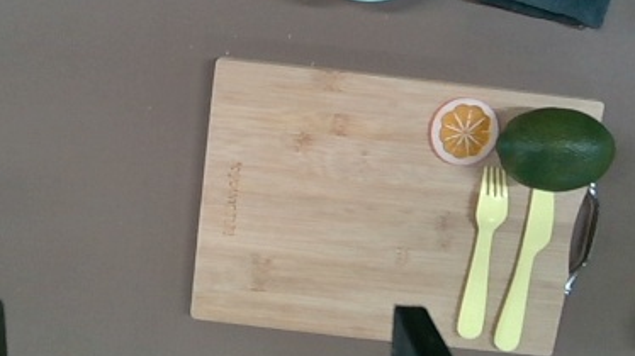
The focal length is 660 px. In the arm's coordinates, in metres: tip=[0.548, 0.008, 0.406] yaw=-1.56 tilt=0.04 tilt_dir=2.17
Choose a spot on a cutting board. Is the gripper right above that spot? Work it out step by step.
Cutting board: pixel (337, 222)
Where the gripper would land: (248, 87)
Gap right in the image ≈ 0.076 m
Gap up in the image ≈ -0.120 m
Image right, in the arm's axes = (cos(yaw), sin(yaw)) = (cos(-1.56), sin(-1.56)) = (0.011, -1.000)
Image up, in the arm's axes = (-sin(yaw), cos(yaw)) = (1.000, 0.011)
Move = gap right × image right + gap up × image up = 0.076 × (0.011, -1.000) + (-0.120) × (1.000, 0.011) = (-0.119, -0.077) m
Goal = tip + move = (0.548, 0.008) + (-0.119, -0.077) = (0.429, -0.069) m
Length of the move = √((-0.119)² + (-0.077)²) = 0.142 m
Lined up (within 0.02 m)? 0.142 ≥ 0.02, so no
